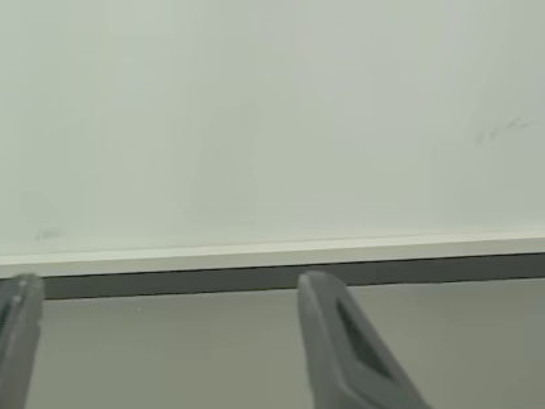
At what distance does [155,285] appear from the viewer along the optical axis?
749 mm

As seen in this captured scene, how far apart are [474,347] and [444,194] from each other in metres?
0.170

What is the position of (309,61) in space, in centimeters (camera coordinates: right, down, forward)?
(3.2, -13.3, 63.1)

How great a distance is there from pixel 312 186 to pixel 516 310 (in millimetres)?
284

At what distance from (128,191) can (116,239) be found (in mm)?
66

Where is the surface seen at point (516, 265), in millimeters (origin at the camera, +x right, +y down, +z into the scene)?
(285, 75, 808)

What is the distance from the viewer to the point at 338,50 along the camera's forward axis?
630 millimetres

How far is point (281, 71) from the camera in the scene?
63.2 cm

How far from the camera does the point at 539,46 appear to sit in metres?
0.661

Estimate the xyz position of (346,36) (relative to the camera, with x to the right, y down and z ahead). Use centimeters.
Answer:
(6.5, -15.3, 62.4)

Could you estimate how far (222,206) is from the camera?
2.307 feet

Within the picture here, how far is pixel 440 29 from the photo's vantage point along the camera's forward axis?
0.636 metres

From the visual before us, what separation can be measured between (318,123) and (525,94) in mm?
203

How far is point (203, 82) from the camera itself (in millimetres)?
624

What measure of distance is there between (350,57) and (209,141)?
0.155m

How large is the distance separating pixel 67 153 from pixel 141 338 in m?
0.220

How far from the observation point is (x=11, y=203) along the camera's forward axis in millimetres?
659

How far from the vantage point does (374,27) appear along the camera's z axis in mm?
623
